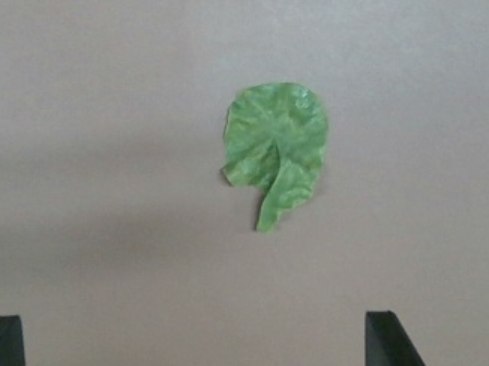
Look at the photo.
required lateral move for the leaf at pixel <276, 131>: right
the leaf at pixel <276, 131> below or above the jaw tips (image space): above
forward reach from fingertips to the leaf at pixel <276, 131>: 40.0 cm
